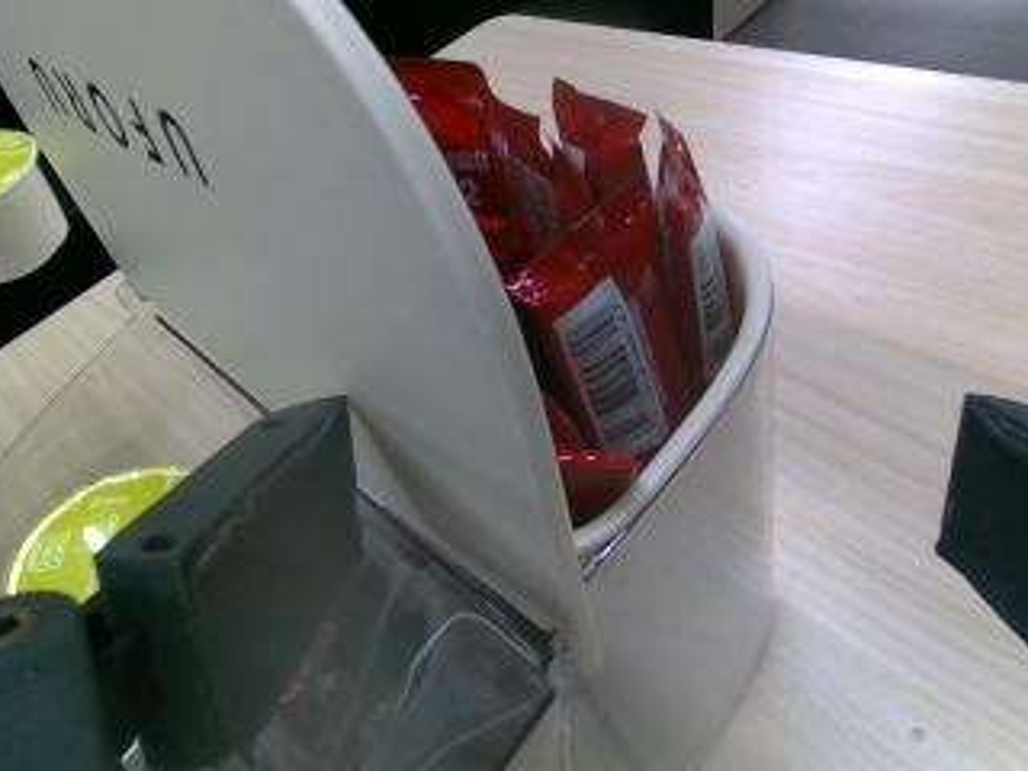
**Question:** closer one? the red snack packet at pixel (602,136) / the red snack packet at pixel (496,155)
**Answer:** The red snack packet at pixel (602,136)

